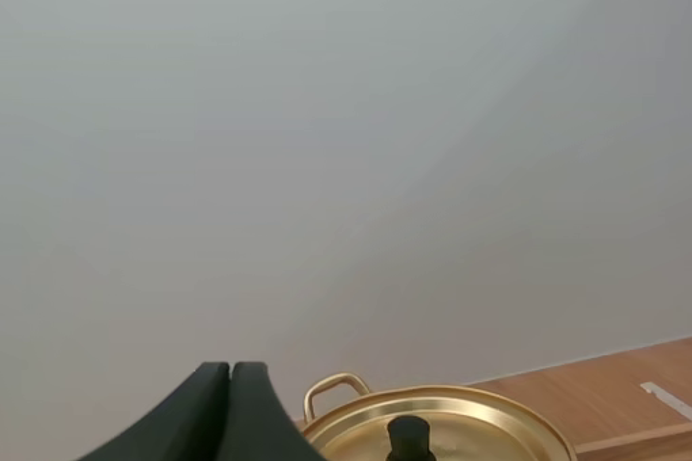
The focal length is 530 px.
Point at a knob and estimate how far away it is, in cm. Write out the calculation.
Position in the image: (407, 444)
Endpoints: (390, 446), (429, 446)
Span in the image = 429 - 390 = 39 px
Physical span ~ 2.1 cm
Distance from the camera = focal length * physical span / span in the image = 530 * 2.1 / 39 = 28.5 cm
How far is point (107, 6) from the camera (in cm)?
40.6
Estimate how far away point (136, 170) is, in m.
0.44
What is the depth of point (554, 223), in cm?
47.4
